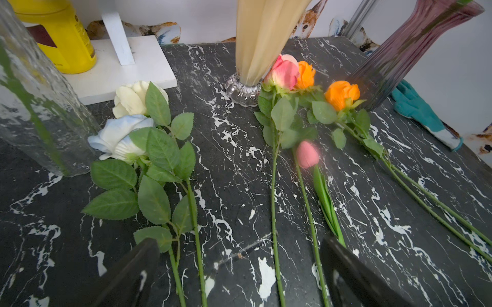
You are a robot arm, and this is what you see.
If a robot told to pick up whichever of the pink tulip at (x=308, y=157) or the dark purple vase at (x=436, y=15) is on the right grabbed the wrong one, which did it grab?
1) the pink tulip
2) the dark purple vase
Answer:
1
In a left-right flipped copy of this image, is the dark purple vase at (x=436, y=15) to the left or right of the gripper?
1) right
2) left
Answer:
2
